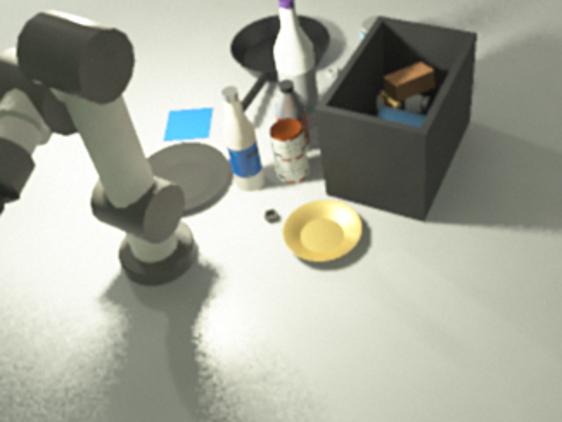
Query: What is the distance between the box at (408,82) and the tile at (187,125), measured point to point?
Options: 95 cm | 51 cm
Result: 51 cm
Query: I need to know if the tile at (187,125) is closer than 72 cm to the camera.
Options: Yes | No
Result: No
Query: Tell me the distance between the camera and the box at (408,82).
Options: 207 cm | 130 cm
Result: 130 cm
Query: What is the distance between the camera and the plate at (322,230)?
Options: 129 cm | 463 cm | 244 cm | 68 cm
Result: 129 cm
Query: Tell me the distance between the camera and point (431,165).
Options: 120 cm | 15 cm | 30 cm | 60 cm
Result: 120 cm
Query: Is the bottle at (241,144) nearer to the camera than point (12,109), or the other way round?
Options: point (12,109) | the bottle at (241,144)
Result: point (12,109)
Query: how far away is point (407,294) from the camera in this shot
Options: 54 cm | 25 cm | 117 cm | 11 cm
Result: 117 cm
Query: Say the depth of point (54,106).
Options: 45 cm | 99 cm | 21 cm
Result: 99 cm
